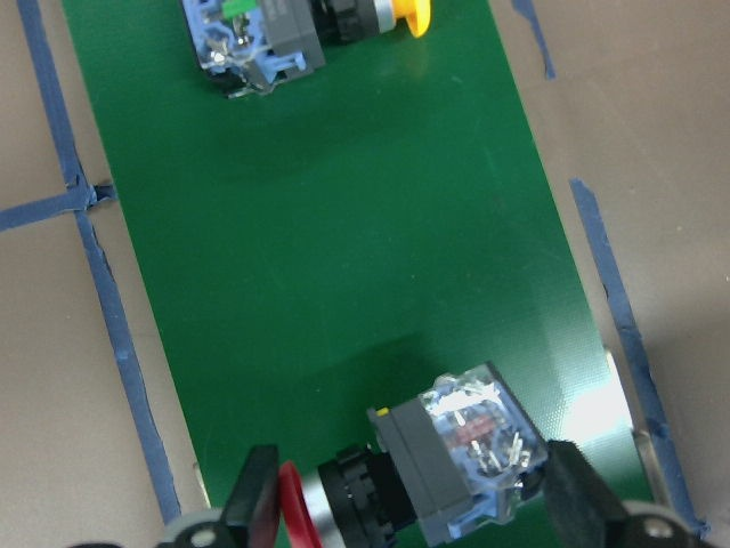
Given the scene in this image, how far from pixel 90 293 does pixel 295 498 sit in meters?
0.177

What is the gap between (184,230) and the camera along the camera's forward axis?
7.53 inches

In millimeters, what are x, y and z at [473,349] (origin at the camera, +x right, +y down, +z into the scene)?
(38, 26, 189)

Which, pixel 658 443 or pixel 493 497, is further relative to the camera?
pixel 658 443

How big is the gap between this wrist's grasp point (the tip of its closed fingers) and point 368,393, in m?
0.035

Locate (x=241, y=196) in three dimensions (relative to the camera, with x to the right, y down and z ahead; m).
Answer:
(-0.046, -0.029, 0.193)

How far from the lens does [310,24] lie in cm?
18.0

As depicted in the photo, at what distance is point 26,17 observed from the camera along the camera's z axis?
0.871 ft

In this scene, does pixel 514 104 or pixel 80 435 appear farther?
pixel 80 435

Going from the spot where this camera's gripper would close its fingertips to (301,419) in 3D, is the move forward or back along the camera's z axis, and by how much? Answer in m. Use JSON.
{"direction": "forward", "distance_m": 0.028}

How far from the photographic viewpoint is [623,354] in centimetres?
26.5

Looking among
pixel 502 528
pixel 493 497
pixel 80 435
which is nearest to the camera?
pixel 493 497

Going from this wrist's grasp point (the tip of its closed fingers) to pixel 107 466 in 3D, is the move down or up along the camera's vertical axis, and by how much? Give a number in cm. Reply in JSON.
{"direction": "down", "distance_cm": 3.6}

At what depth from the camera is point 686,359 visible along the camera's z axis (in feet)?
0.872

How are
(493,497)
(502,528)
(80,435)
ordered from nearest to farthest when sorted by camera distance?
(493,497), (502,528), (80,435)

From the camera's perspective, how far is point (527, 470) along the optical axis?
0.141 metres

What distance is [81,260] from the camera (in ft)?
0.858

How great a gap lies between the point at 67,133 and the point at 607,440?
0.914ft

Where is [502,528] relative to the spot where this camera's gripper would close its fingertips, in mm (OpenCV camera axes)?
(35, 31, 26)

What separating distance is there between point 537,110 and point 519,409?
0.175 meters

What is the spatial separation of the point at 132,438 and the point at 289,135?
170 millimetres

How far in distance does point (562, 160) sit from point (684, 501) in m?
0.181

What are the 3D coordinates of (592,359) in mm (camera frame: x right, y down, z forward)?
(80, 29, 188)

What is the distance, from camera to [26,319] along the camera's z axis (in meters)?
0.260

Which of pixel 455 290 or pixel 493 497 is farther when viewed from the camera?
pixel 455 290

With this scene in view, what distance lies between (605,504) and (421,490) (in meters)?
0.044

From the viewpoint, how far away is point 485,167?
0.631 ft
